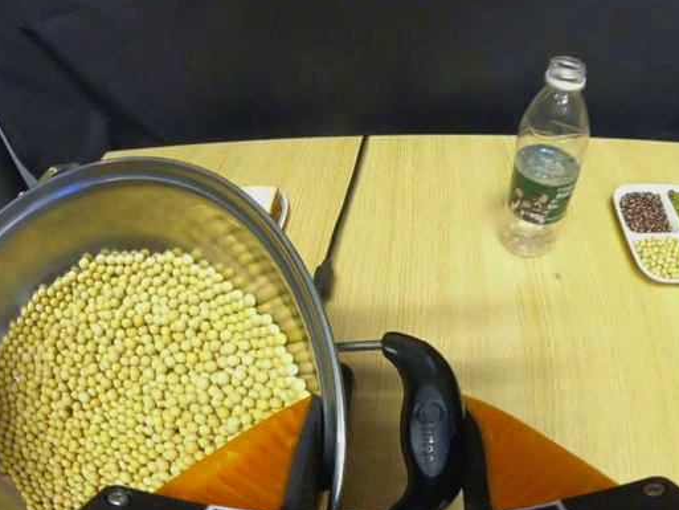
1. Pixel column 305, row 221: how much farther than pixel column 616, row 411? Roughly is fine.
In this image, pixel column 305, row 221 is behind pixel column 616, row 411 by roughly 22cm.
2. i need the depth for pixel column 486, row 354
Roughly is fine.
From the lens, pixel column 486, row 354 is about 35cm away.
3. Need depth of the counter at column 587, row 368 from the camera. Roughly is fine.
The distance from the camera to the counter at column 587, row 368 comes out to 32cm.
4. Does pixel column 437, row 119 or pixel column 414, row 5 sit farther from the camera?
Between pixel column 437, row 119 and pixel column 414, row 5, the object deeper in the scene is pixel column 437, row 119.
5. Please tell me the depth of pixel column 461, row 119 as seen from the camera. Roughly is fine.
Along the camera's viewing axis, pixel column 461, row 119 is 62cm out.
